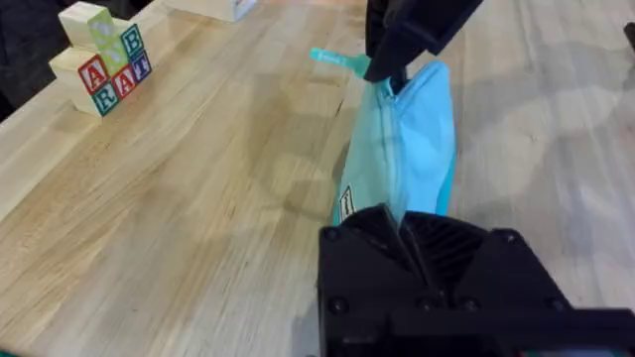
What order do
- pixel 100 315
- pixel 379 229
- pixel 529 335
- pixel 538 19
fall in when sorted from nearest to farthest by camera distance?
pixel 529 335 < pixel 379 229 < pixel 100 315 < pixel 538 19

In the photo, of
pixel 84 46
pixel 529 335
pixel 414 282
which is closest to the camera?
pixel 529 335

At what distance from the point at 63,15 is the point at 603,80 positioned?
2.006ft

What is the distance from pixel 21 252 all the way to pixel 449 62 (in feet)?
1.61

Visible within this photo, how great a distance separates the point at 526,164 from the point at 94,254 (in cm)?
39.9

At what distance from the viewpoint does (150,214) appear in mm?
305

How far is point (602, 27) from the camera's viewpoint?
0.55 meters

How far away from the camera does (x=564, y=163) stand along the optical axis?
368 mm

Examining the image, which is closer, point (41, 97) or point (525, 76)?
point (41, 97)

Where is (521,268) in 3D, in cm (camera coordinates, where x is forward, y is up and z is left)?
(11.7, -2.8, -6.7)

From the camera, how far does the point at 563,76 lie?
0.46 metres

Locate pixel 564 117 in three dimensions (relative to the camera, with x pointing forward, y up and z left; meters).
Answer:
(0.412, 0.074, -0.284)

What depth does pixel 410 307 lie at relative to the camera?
0.11 m

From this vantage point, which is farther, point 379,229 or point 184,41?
point 184,41

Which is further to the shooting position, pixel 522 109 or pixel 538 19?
pixel 538 19

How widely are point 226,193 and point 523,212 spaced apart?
26.7 cm

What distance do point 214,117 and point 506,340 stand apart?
34.8 centimetres

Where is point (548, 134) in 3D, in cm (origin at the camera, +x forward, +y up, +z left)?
(39.4, 5.3, -25.4)

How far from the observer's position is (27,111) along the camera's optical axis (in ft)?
1.23

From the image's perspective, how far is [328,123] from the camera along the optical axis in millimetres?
385

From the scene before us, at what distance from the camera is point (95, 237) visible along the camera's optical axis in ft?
0.95

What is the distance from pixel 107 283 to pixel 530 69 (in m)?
0.53

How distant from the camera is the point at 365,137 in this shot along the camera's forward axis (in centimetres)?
22.8
